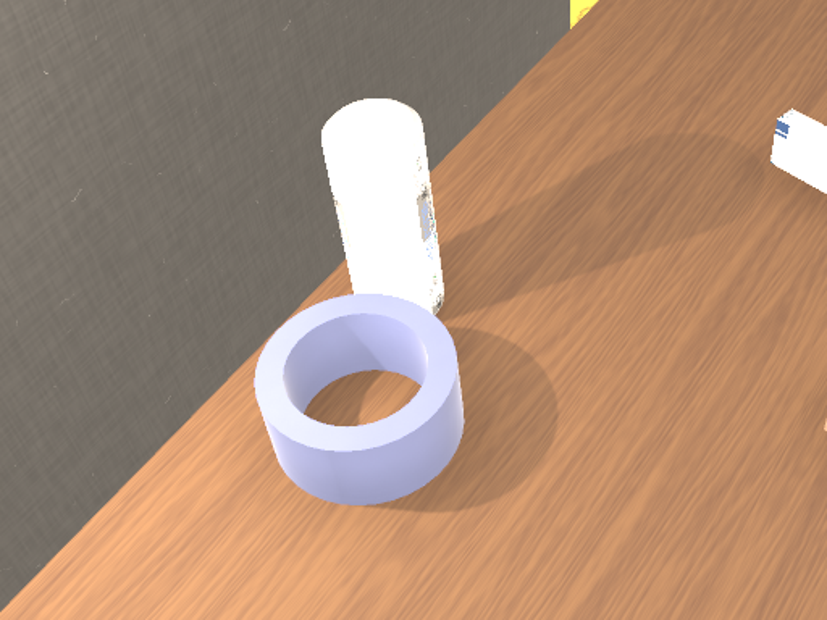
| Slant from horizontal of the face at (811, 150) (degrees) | 90 |
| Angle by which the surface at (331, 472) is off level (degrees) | 90 |
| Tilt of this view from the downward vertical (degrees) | 43 |
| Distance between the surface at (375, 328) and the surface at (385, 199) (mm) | 75 |
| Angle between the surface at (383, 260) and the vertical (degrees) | 0 |
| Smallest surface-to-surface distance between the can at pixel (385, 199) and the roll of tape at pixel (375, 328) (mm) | 12 |
